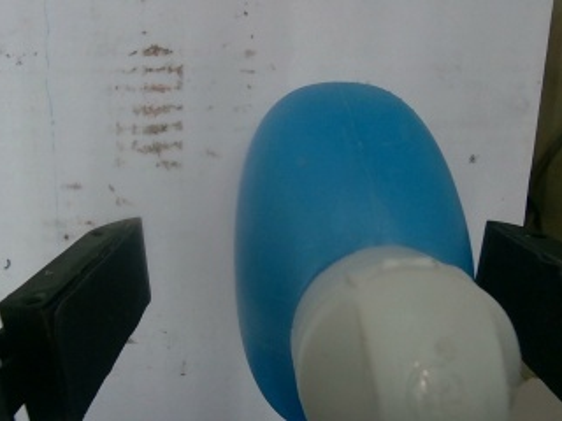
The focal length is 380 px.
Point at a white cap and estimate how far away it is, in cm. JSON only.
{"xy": [404, 344], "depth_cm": 4.8}
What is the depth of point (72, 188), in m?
0.230
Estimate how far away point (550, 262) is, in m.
0.075
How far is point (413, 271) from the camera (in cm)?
5.5
